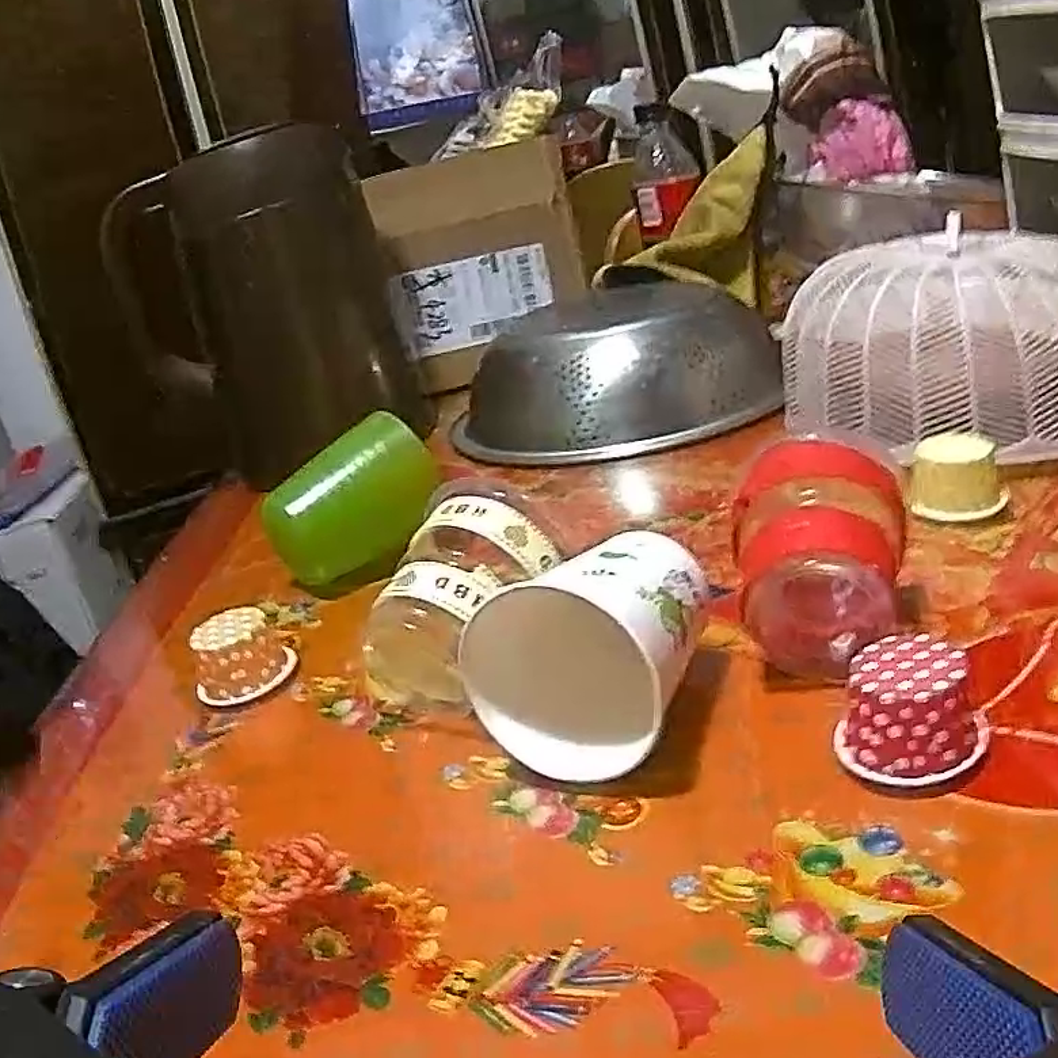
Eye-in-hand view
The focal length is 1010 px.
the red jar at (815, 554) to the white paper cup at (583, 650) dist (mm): 88
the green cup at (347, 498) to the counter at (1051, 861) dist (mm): 379
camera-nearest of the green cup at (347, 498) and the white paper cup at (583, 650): white paper cup
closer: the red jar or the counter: counter
